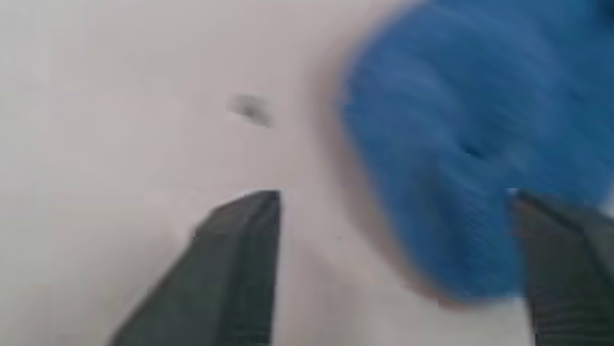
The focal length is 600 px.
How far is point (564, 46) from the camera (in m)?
0.196
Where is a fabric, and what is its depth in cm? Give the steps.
Position in the image: (508, 84)
Endpoints: (421, 1), (609, 194)
Size in the image = √((609 − 421)² + (194 − 1)²) = 269 px
Actual size ≈ 7.7 cm
Distance from the camera = focal length × actual size ÷ size in the image = 600 × 7.7 ÷ 269 = 17.2 cm
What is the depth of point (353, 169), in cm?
14.9
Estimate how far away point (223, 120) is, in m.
0.145
